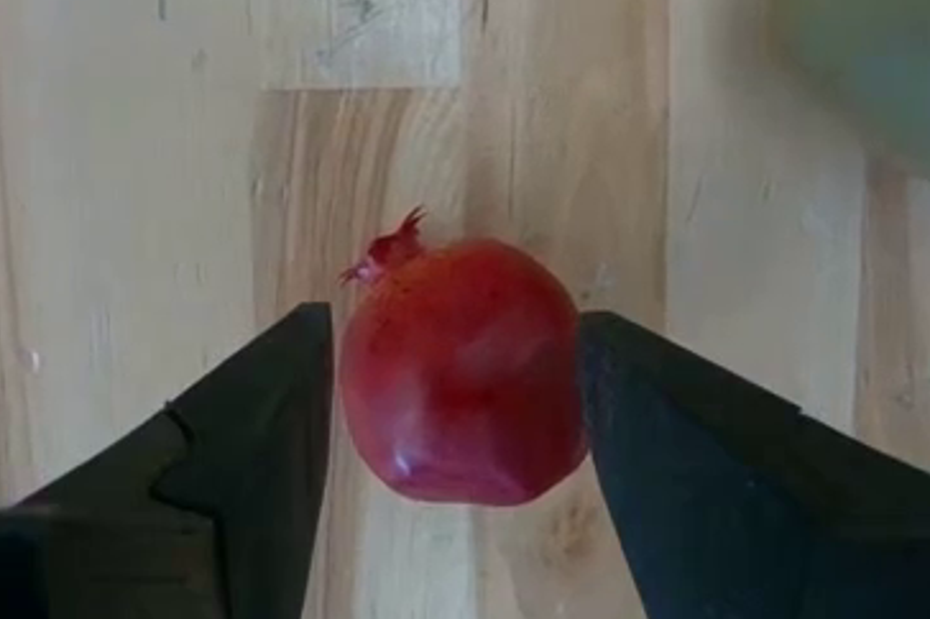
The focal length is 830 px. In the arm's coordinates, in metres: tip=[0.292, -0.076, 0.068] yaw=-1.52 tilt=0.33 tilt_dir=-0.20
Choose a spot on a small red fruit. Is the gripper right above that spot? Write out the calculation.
Small red fruit: at (458, 341)
Going straight down, the gripper lands at: (433, 311)
Gap right in the image: about 0.004 m
Gap up in the image: about -0.004 m
Image right, in the arm's axes = (cos(yaw), sin(yaw)) = (cos(-1.52), sin(-1.52)) = (0.051, -0.999)
Image up, in the arm's axes = (-sin(yaw), cos(yaw)) = (0.999, 0.051)
Move = gap right * image right + gap up * image up = 0.004 * (0.051, -0.999) + (-0.004) * (0.999, 0.051) = (-0.004, -0.004) m
Target = tip + move = (0.292, -0.076) + (-0.004, -0.004) = (0.288, -0.080) m
Length of the move = sqrt((-0.004)^2 + (-0.004)^2) = 0.006 m
Lined up (within 0.02 m)? 0.006 < 0.02, so yes
